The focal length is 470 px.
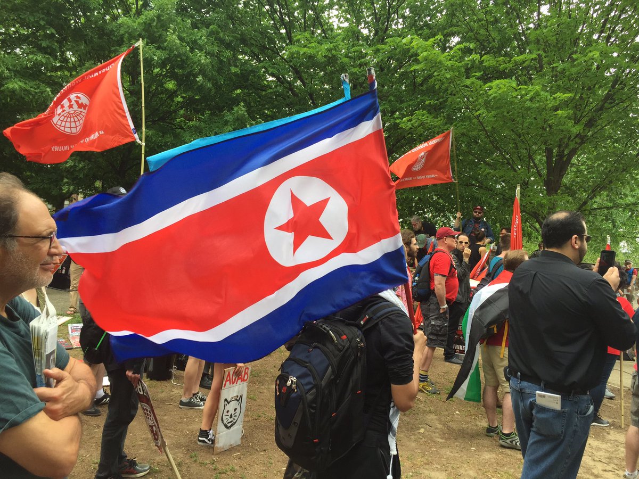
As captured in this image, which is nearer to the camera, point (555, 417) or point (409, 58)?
point (555, 417)

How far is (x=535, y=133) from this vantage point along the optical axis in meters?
10.8

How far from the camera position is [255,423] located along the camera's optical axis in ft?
17.7

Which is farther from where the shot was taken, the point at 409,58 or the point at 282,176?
the point at 409,58

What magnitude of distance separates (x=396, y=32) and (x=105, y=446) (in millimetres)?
14175

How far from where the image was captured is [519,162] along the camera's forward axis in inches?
479

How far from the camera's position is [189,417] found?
5445 mm

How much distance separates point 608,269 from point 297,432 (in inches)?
122

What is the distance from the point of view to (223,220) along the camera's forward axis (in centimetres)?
271

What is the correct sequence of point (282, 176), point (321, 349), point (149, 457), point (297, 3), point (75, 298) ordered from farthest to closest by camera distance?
point (297, 3) > point (75, 298) > point (149, 457) > point (282, 176) > point (321, 349)

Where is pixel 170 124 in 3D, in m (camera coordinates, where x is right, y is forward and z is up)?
(-4.65, 14.85, 3.59)

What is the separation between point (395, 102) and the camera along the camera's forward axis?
13984 mm

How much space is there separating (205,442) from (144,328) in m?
2.57

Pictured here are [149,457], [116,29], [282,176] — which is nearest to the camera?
[282,176]

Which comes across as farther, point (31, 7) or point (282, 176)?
point (31, 7)

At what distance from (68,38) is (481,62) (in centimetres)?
1162

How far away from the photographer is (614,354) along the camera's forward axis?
19.4 ft

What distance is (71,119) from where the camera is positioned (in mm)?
6980

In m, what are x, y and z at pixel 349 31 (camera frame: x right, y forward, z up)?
(0.90, 14.54, 6.37)

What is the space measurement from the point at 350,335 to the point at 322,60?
40.7 ft

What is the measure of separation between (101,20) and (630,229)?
21.9 m

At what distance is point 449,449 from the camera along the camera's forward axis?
5.12 meters

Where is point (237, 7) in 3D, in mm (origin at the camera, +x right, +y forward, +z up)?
(-2541, 14672, 7163)
